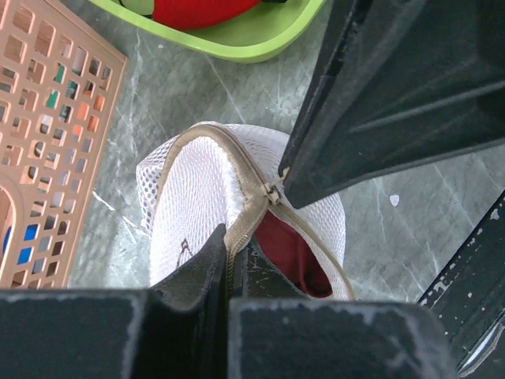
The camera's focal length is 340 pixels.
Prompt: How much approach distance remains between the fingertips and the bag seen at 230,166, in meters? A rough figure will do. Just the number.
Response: 0.02

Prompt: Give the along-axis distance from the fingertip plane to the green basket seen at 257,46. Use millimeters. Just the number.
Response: 160

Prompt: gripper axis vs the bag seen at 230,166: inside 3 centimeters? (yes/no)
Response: Yes

